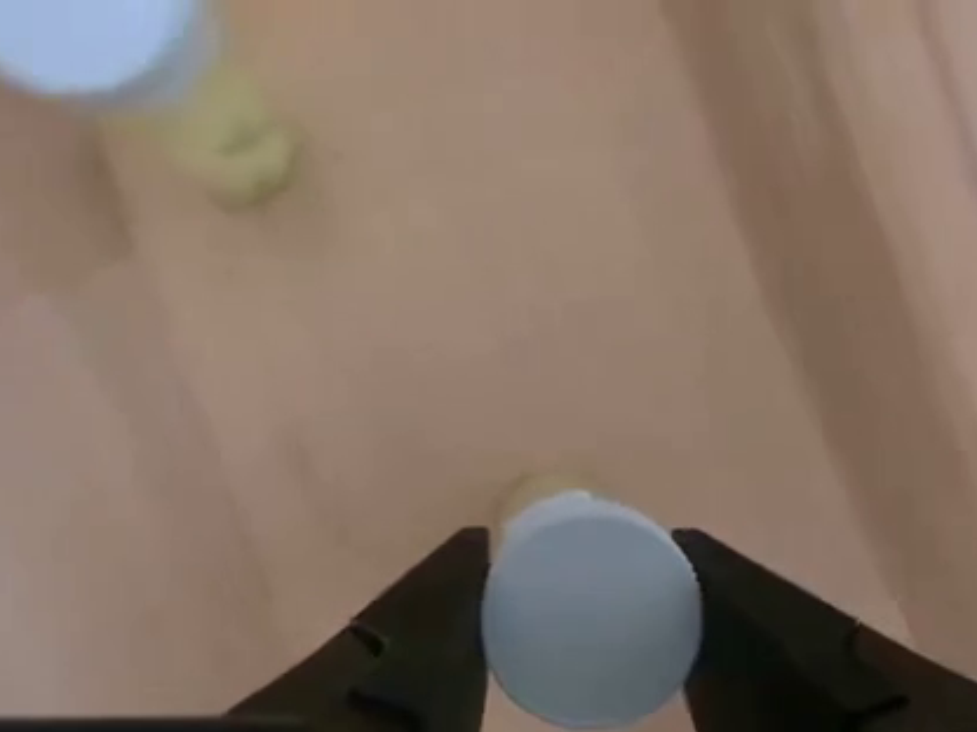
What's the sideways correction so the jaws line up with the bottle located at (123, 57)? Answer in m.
left: 0.055 m
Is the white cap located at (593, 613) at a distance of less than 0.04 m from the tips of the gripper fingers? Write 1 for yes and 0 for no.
1
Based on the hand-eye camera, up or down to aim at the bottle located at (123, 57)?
up
